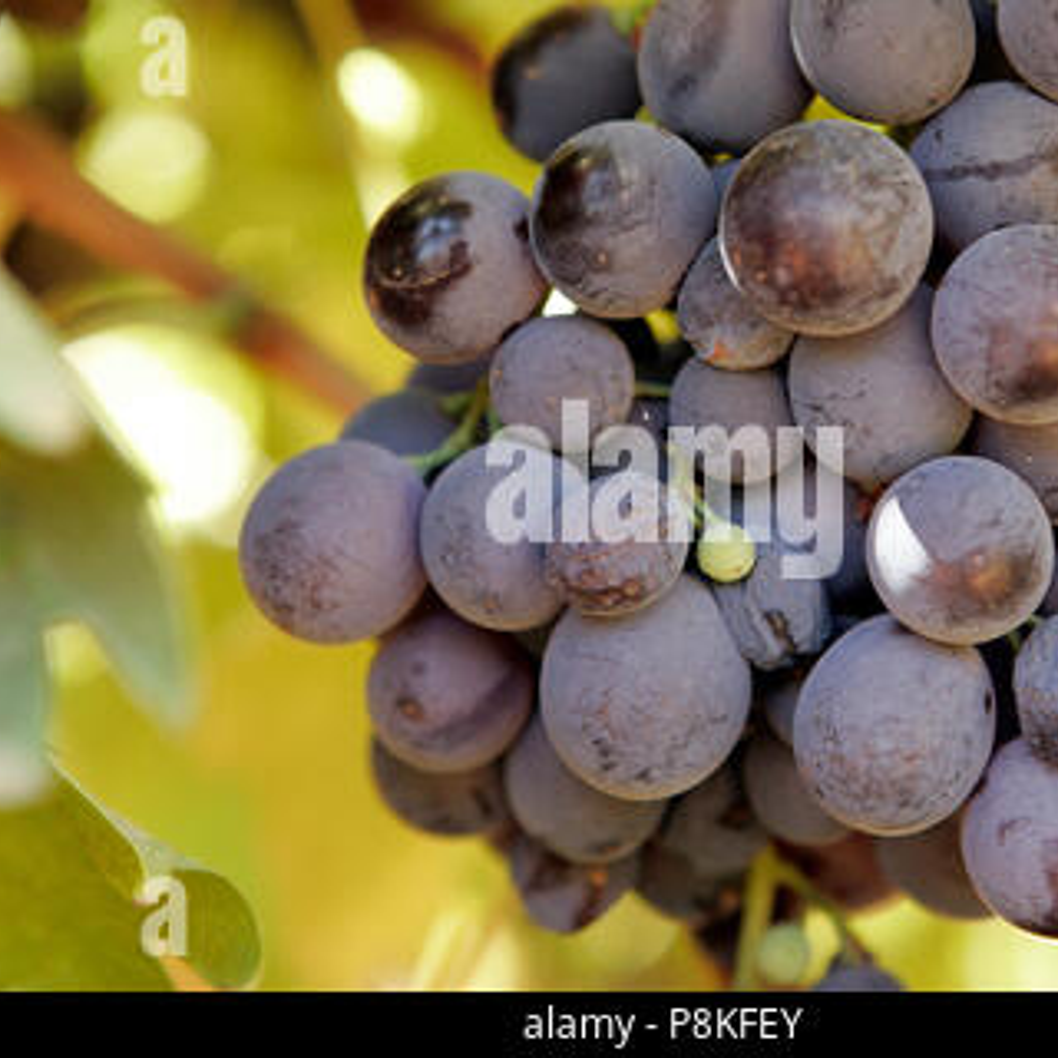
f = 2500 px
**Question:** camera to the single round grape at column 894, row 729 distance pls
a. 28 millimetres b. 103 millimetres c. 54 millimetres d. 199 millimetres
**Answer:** d. 199 millimetres

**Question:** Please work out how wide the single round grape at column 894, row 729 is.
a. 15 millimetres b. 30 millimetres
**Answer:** a. 15 millimetres

